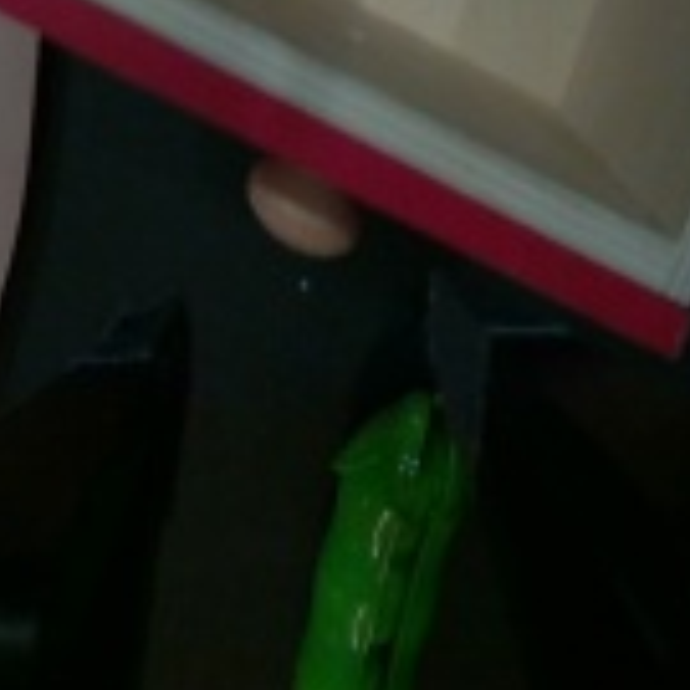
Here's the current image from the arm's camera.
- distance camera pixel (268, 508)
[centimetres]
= 22.9
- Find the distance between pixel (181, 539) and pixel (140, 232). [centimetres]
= 6.8
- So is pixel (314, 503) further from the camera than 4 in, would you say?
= yep
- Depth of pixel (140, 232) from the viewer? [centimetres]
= 21.2
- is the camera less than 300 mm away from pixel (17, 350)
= yep
